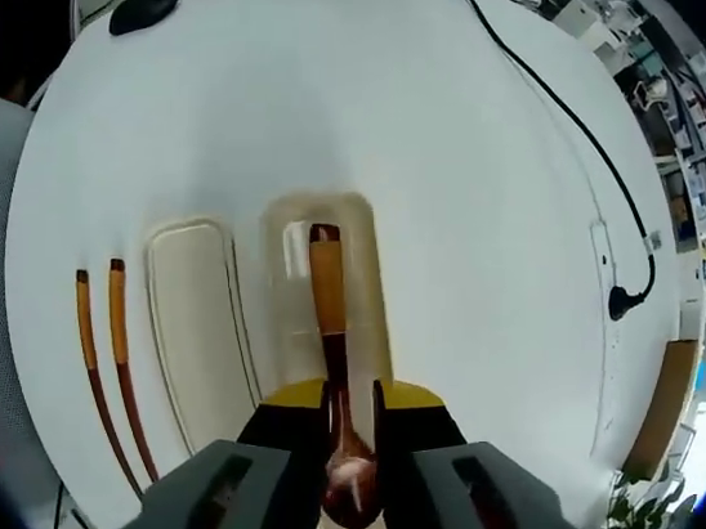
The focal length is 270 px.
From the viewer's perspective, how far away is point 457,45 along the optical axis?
0.193 m

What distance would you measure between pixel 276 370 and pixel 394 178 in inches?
4.99

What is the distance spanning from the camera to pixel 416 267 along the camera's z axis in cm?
15.1

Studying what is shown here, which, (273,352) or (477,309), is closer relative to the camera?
(273,352)

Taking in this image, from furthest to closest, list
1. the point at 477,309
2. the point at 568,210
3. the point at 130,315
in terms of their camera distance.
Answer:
1. the point at 568,210
2. the point at 477,309
3. the point at 130,315

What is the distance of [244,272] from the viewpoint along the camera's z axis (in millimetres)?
133

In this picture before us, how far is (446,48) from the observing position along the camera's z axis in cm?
18.8

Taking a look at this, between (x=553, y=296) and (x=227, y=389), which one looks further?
(x=553, y=296)

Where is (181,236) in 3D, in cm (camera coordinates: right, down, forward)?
(-9.4, -1.5, 12.7)

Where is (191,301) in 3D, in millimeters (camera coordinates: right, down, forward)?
(-85, 20, 125)

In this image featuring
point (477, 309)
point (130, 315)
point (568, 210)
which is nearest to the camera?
point (130, 315)

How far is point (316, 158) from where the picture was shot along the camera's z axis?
149mm

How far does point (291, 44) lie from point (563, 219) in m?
0.269

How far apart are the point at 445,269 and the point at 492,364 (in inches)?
2.88

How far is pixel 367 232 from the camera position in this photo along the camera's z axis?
14.8cm

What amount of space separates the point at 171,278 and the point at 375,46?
225 mm

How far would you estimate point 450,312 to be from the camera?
152 mm

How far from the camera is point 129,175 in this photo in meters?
0.125

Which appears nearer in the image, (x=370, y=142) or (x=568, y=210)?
(x=370, y=142)

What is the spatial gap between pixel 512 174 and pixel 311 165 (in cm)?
15.0

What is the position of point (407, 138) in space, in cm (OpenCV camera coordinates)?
(3.6, -8.2, 16.2)

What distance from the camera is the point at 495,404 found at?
151 mm

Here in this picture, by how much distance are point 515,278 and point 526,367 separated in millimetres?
67
